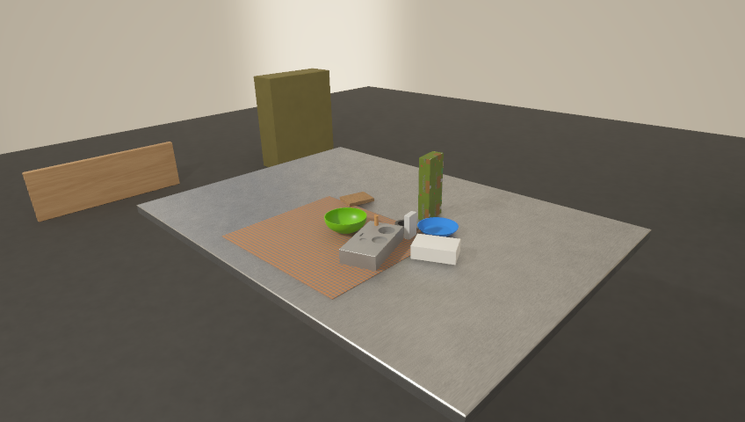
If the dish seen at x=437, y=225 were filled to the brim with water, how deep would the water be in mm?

15

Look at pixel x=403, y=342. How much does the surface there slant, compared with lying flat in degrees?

0

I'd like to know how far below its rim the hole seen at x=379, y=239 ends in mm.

6

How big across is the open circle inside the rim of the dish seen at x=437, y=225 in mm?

101

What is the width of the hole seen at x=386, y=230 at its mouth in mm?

42

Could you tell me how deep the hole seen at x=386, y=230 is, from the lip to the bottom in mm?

15

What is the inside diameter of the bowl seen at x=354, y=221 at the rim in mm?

106

